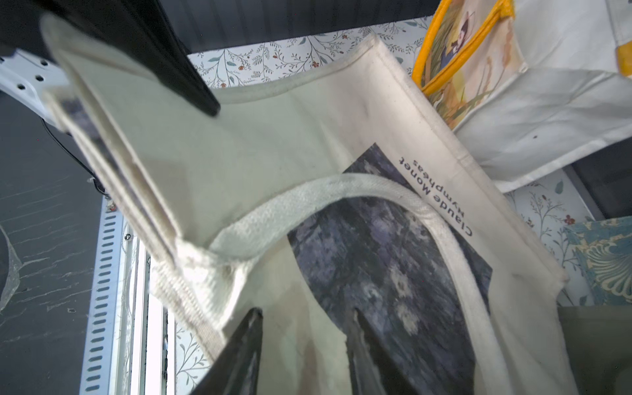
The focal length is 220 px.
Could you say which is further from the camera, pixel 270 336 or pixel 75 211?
pixel 75 211

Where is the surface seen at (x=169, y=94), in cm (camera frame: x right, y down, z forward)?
(-6.2, -4.2, 9.9)

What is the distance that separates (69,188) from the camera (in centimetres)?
40.3

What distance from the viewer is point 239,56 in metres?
0.51

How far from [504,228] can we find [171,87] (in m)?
0.31

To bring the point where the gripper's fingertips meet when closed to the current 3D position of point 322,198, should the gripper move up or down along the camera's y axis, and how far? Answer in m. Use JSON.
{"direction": "up", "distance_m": 0.048}

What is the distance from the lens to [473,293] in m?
0.18

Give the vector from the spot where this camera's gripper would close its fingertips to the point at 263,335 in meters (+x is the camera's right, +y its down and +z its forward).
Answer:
(-0.020, 0.008, 0.003)

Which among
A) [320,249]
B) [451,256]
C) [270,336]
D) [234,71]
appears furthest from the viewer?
[234,71]

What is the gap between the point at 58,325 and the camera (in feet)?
1.08

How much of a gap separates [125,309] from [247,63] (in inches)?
19.28

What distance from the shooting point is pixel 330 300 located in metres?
0.13

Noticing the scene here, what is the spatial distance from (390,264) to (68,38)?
0.638ft

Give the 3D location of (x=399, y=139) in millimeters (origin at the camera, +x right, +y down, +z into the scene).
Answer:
(90, -50, 216)

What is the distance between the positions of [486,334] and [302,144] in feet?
0.65

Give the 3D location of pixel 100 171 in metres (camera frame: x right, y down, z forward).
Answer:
(-0.073, -0.008, 0.079)

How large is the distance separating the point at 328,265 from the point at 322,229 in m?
0.02

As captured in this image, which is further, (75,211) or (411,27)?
(411,27)

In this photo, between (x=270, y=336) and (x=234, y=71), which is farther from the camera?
(x=234, y=71)

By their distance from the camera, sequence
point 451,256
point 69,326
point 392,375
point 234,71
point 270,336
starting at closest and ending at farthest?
point 392,375
point 270,336
point 451,256
point 69,326
point 234,71

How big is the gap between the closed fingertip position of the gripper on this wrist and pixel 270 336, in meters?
0.02

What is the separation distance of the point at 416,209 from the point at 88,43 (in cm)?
21.7

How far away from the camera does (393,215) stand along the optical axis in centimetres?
18.2

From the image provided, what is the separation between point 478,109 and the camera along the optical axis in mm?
232

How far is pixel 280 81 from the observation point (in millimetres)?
164

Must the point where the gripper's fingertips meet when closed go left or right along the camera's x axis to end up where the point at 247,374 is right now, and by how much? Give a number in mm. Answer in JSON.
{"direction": "left", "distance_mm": 20}

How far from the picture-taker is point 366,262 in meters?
0.15
